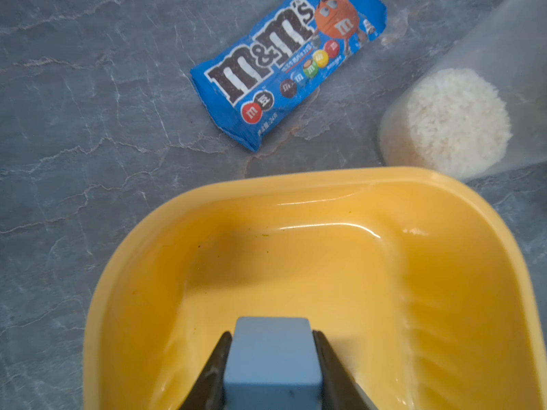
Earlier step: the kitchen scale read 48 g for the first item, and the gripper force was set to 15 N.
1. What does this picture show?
It shows a gripper holding a light-blue block above a yellow tub, with an M&M's packet and a clear container of white grains nearby.
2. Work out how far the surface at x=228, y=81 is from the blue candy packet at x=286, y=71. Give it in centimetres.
Roughly 3.7 centimetres.
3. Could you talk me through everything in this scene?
A gripper is holding a light-blue block over a yellow plastic tub. Beyond the tub, a blue M&M's packet and a clear container with white, rice-like grains lie on a dark grey surface with a cracked-stone pattern.
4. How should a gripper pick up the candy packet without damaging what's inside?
Grip it gently across its narrow width and avoid squeezing hard, so the candies aren't crushed.
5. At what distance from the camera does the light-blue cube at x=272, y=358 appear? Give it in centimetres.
Somewhere near 7.4 centimetres.
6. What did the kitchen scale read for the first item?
It read 48 g.
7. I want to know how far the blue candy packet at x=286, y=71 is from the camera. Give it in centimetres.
Close to 14.6 centimetres.
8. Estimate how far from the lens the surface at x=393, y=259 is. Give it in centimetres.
That's 14.6 centimetres.
